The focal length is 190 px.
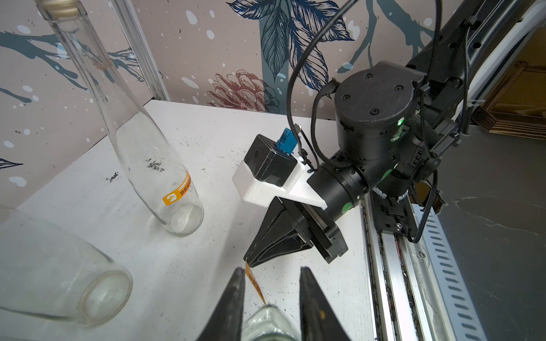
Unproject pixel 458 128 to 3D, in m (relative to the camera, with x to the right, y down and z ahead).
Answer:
(0.210, -0.040, 0.215)

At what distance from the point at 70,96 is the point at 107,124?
46.6cm

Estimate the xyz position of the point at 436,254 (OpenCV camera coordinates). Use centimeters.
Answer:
(28.3, 14.1, 32.9)

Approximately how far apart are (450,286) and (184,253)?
43.5cm

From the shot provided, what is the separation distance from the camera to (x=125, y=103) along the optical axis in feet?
0.687

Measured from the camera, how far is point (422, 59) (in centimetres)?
21.6

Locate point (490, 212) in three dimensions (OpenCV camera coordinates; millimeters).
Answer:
(431, 84, 376)

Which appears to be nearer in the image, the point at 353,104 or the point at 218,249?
the point at 353,104

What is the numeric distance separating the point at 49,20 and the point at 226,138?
0.401 metres

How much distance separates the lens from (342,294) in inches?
11.65

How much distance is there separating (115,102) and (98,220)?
0.993 ft

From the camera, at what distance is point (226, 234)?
0.360 meters

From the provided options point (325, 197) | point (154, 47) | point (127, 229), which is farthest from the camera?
point (154, 47)

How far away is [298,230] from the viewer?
7.77 inches

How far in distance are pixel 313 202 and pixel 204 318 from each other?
0.239m

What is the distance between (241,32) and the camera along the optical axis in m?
0.540

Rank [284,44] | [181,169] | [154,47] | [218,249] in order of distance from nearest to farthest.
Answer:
[181,169], [218,249], [284,44], [154,47]

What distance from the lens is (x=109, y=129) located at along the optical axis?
0.715ft

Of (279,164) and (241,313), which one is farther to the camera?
(279,164)

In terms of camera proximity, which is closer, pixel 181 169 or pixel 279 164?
pixel 279 164

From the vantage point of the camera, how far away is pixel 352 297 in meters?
0.293

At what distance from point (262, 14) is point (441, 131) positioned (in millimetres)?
490

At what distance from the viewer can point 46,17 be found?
0.155 meters
